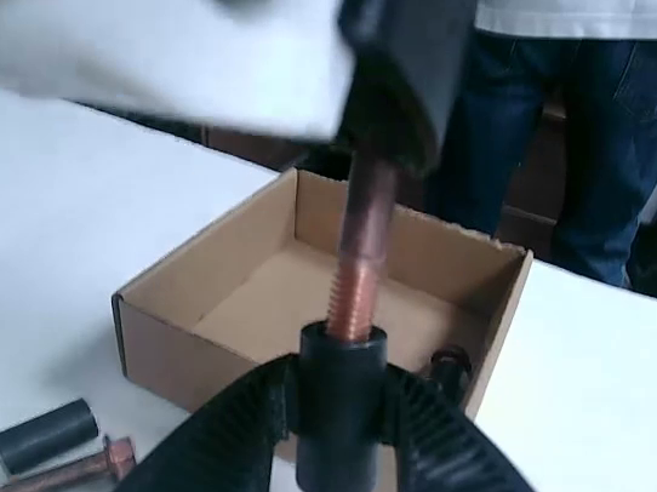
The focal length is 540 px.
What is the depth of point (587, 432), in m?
0.281
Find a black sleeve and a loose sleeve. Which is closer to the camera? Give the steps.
Black sleeve: at (338, 424), depth ≈ 12.4 cm
Loose sleeve: at (45, 434), depth ≈ 22.1 cm
Comparison: 12.4 < 22.1
Answer: black sleeve
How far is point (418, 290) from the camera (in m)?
0.361
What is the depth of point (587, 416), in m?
0.290
